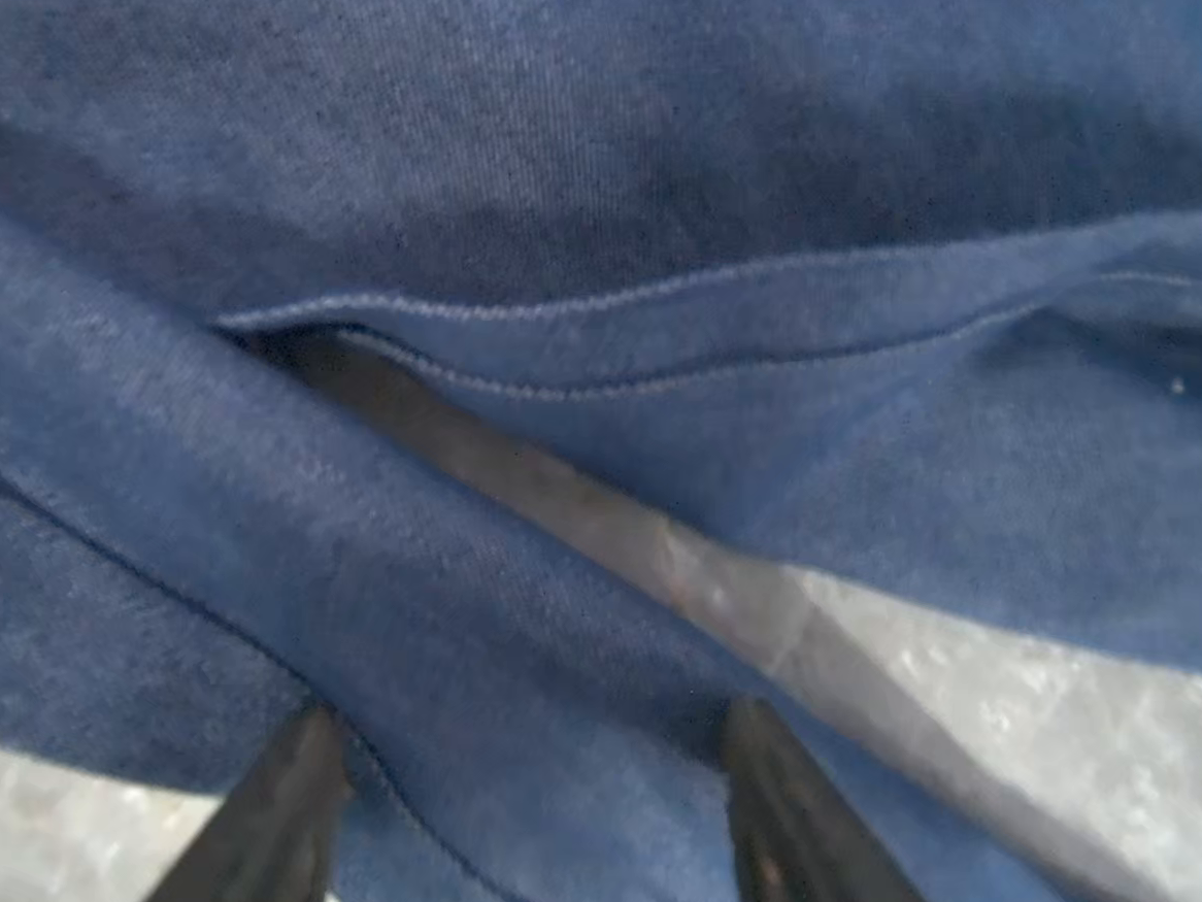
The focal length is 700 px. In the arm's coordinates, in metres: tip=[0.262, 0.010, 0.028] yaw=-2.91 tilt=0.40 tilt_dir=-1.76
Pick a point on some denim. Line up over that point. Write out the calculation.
Denim: pixel (708, 93)
Where the gripper would land: (492, 696)
Error right in the image ≈ 0.034 m
Error up in the image ≈ 0.086 m
Image right, in the arm's axes = (cos(yaw), sin(yaw)) = (cos(-2.91), sin(-2.91)) = (-0.973, -0.230)
Image up, in the arm's axes = (-sin(yaw), cos(yaw)) = (0.230, -0.973)
Move = error right × image right + error up × image up = 0.034 × (-0.973, -0.230) + 0.086 × (0.230, -0.973) = (-0.013, -0.091) m
Goal = tip + move = (0.262, 0.010) + (-0.013, -0.091) = (0.249, -0.081) m
Distance to move = √((-0.013)² + (-0.091)²) = 0.092 m
Lined up before moving (within 0.02 m)? 0.092 ≥ 0.02, so no
